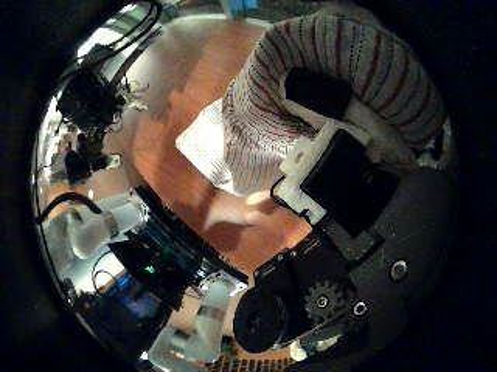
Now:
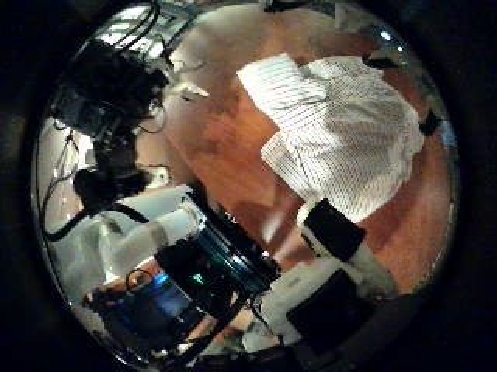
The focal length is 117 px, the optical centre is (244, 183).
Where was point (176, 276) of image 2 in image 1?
[130, 266]
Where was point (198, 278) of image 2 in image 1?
[149, 269]
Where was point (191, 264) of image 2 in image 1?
[144, 257]
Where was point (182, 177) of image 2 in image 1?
[137, 182]
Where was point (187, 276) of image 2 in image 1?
[139, 267]
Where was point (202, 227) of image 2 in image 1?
[147, 217]
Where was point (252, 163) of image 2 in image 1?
[173, 156]
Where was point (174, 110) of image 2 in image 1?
[128, 117]
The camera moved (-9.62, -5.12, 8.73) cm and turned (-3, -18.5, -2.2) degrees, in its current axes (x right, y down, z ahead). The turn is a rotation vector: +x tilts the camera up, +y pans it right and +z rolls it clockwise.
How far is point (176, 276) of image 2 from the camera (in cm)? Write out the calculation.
Match in image 1: (130, 266)
Lens distortion: too large to triangulate
Depth ≈ 29.7 cm
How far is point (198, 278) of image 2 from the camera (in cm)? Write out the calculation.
Match in image 1: (149, 269)
Lens distortion: too large to triangulate
Depth ≈ 36.7 cm
